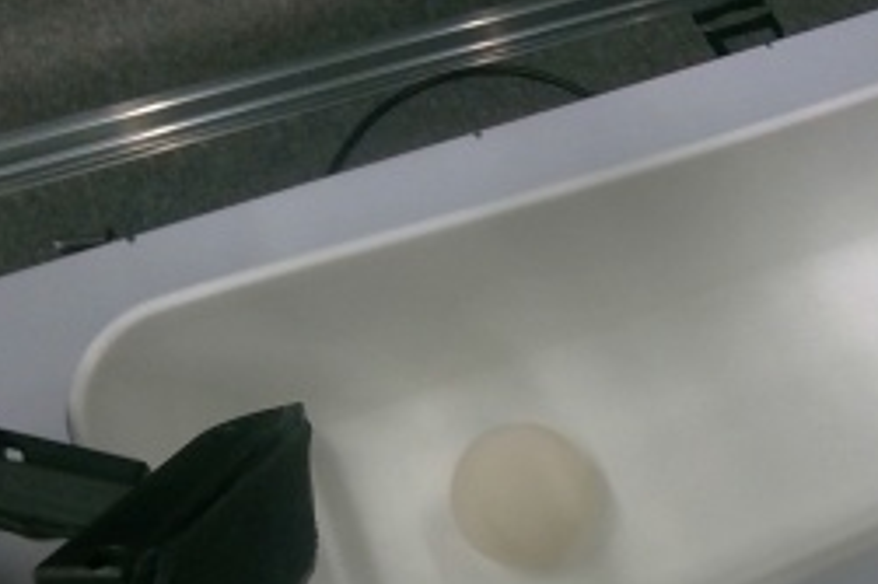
1. If the pale round ball at 529,494 were in the middle of the frame, which direction, right or left, would the camera turn to put the metal rail at 246,106 there instead?
A. left B. right
A. left
2. A rope from the camera is just long enough to reach the metal rail at 246,106. Would it reach the pale round ball at 529,494 too?
A. no B. yes
B. yes
3. If this picture were rotated 180 degrees, would the pale round ball at 529,494 end up to the right or left of the metal rail at 246,106?
A. left B. right
A. left
4. If a robot cleared objects in order of distance from the camera, farthest first, would the metal rail at 246,106 be cleared before the pale round ball at 529,494?
A. yes B. no
A. yes
